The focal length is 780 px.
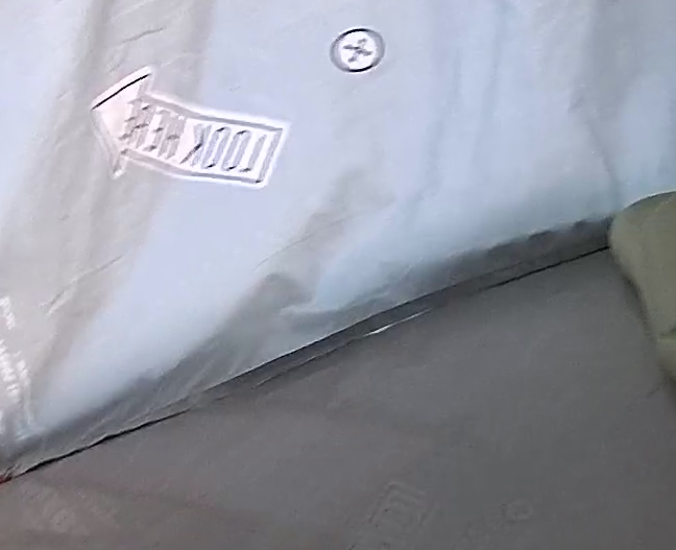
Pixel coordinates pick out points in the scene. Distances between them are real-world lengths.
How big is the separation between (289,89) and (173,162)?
0.091 meters

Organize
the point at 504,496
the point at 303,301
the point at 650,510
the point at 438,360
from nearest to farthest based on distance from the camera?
the point at 650,510 < the point at 504,496 < the point at 438,360 < the point at 303,301

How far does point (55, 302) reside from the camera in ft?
1.901

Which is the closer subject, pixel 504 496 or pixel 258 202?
pixel 504 496

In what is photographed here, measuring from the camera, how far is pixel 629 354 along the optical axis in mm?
408

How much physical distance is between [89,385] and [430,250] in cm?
28.2

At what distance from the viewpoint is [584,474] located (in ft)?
1.082

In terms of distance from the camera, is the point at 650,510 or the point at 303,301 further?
the point at 303,301

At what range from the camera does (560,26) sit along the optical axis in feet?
1.608

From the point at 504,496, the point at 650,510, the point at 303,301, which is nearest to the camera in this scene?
the point at 650,510

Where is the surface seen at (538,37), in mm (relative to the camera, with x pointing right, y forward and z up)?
(125, 494, 164)

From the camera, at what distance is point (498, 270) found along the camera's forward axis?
0.552 m

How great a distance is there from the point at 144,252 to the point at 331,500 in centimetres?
24.9

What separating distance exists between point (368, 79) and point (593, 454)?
0.283 metres

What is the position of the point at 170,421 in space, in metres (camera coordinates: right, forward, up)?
(-0.124, 0.558, -0.102)

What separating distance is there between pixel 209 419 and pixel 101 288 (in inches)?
5.15

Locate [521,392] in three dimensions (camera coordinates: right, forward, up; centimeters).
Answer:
(9.9, 41.2, -6.3)

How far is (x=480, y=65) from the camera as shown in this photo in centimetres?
50.1

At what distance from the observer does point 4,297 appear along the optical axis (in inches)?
23.09

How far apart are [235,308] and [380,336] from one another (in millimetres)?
107

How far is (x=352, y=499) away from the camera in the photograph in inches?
15.02

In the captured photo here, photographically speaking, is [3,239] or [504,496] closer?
[504,496]

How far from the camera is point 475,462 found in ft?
1.214
